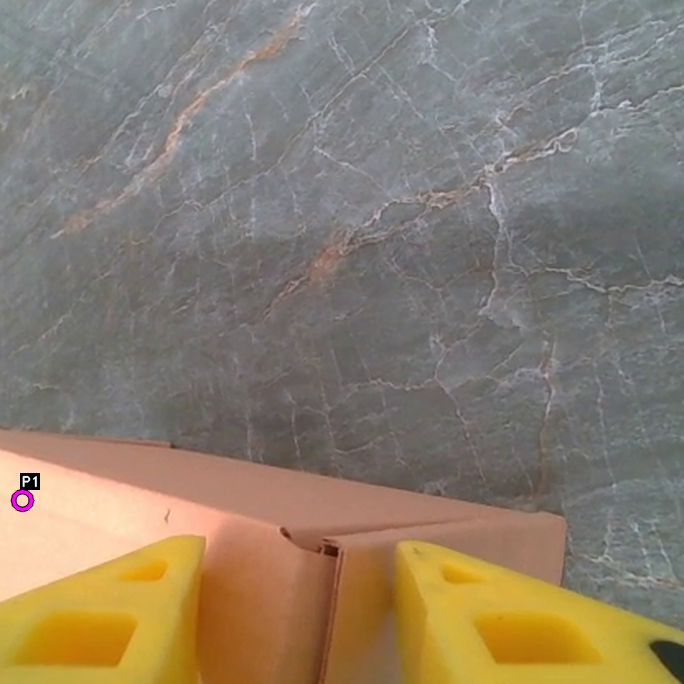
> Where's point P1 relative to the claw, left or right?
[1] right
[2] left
[2] left
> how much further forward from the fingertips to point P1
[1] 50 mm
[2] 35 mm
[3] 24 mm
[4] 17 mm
[2] 35 mm
